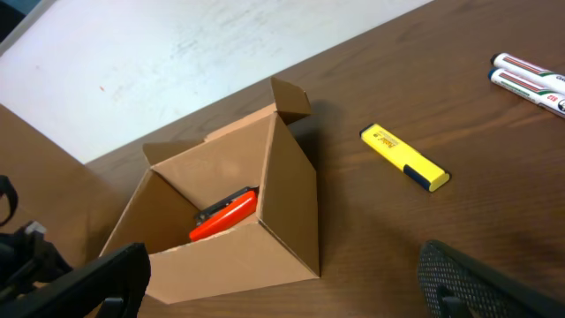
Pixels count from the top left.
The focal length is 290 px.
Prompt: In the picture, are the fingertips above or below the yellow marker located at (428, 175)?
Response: below

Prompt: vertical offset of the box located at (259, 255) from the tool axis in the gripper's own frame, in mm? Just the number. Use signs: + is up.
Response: -97

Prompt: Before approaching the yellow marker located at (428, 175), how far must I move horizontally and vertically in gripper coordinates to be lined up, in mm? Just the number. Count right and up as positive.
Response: [+129, -46]

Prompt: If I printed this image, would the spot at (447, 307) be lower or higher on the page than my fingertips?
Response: lower

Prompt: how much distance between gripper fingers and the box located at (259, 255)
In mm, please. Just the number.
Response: 144

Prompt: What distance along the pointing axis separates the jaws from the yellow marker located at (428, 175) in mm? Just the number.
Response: 150

